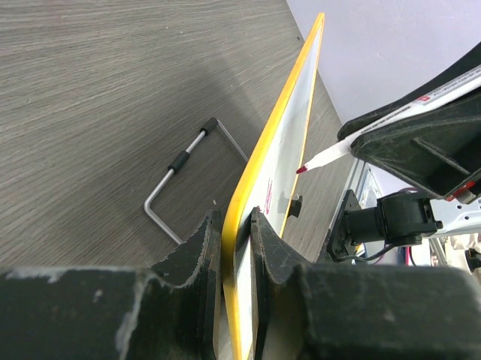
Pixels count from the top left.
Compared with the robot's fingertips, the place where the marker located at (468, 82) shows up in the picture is higher.
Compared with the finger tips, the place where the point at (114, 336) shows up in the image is lower.
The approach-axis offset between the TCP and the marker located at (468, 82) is 63 mm.
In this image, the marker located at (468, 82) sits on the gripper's right.
